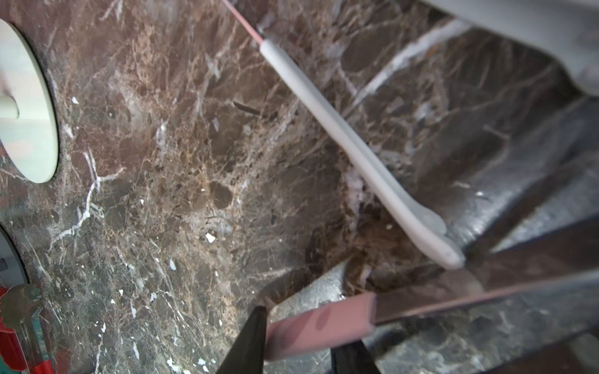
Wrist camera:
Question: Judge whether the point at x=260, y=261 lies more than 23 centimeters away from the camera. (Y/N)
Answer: N

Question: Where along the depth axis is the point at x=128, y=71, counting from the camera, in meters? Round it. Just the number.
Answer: 0.14

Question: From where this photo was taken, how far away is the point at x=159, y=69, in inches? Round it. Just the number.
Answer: 5

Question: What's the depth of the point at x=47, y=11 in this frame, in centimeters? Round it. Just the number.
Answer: 16

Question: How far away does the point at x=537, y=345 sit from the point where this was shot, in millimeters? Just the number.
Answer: 77

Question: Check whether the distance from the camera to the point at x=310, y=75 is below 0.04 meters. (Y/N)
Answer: N

